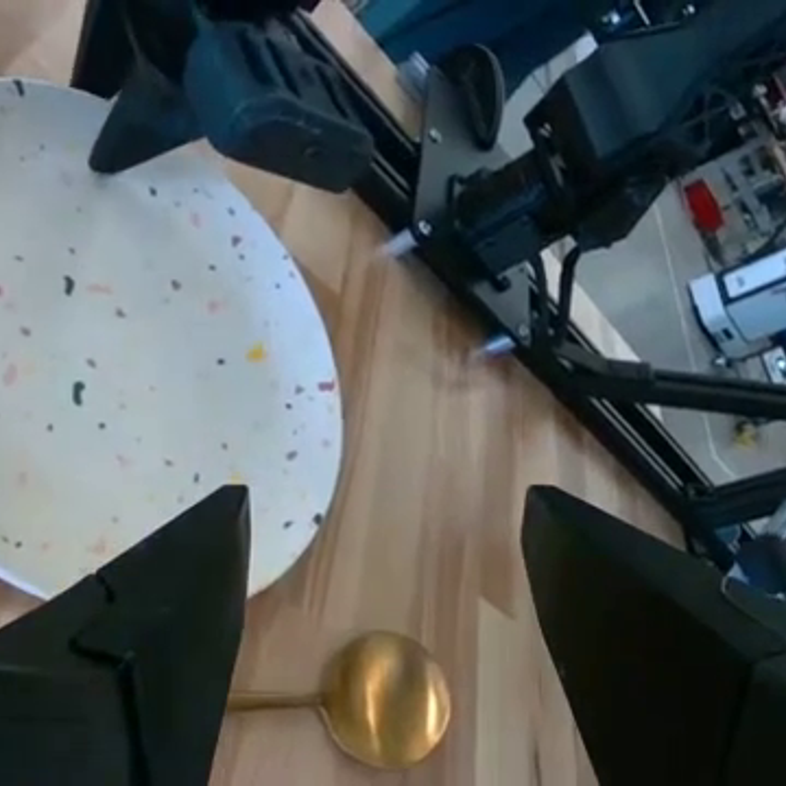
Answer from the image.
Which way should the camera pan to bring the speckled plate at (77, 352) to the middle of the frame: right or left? Left.
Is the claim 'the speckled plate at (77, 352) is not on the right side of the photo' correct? Yes.
